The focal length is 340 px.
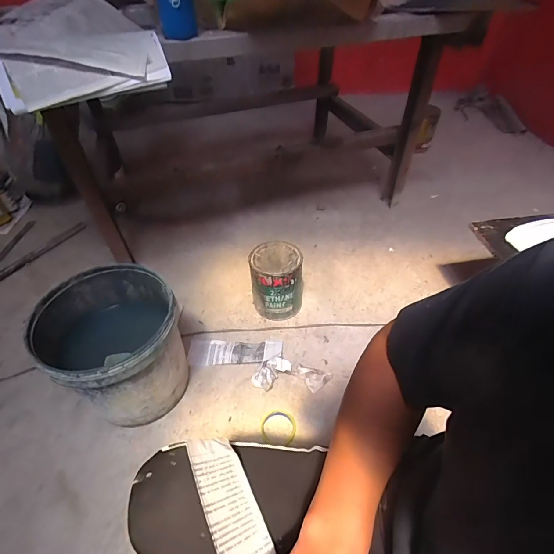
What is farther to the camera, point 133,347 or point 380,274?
point 380,274

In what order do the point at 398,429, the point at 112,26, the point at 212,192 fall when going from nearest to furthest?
the point at 398,429 → the point at 112,26 → the point at 212,192

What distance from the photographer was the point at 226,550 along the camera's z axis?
0.312 meters

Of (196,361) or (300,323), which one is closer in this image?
(196,361)

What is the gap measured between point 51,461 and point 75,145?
793 mm

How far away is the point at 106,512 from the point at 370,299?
929mm

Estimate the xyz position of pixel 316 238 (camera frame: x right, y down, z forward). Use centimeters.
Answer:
(16.1, -15.6, 139.4)

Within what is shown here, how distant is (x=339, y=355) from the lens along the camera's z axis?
3.395 ft

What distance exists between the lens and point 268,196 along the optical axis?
147.9 centimetres

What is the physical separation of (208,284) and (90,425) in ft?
1.832

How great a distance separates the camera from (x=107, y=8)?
3.180 ft

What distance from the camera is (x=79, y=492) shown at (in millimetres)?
784

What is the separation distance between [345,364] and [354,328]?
13.3 centimetres

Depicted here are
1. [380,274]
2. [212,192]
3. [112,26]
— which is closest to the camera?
[112,26]

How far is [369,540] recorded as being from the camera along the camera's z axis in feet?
0.953

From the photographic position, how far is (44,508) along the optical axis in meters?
0.759

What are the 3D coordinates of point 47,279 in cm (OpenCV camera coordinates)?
(-87.0, 0.9, 130.0)

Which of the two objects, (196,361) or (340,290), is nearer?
(196,361)

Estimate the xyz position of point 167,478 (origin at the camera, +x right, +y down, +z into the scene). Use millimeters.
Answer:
(-124, 228, 389)

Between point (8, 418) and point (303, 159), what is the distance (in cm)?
123.8

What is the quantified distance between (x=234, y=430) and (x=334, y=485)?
61.5 cm

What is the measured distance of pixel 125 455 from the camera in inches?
33.01

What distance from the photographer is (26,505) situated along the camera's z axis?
76.1cm
